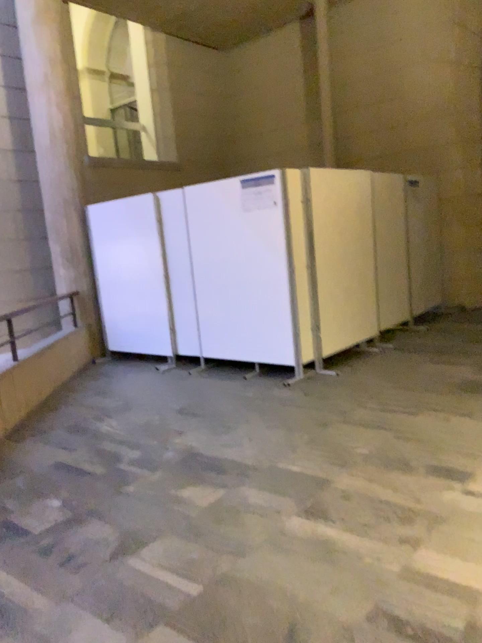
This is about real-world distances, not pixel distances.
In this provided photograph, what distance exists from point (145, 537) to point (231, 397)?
2.27 metres

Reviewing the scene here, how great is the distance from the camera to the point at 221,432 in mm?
3955

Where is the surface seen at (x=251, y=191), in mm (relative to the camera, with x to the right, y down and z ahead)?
(104, -1149, 4984)

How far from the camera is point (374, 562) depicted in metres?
2.20

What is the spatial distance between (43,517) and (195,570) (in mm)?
1078

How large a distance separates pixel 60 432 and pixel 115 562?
2.06 metres

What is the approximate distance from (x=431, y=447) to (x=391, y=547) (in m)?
1.19

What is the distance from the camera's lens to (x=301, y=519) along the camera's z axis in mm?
2604

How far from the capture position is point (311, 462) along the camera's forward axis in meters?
3.27

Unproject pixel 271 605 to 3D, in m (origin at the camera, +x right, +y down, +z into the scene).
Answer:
(0.12, 1.09, 2.01)

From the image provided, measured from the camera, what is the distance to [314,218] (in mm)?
4934

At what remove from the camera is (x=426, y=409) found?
4023 millimetres

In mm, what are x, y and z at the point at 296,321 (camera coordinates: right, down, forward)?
(518, 65, 4926)

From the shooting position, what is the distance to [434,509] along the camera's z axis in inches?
102

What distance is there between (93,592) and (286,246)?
3331mm

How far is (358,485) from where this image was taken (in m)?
2.91

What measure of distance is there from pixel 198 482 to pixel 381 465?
108 cm

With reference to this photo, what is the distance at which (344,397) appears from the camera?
4516 mm
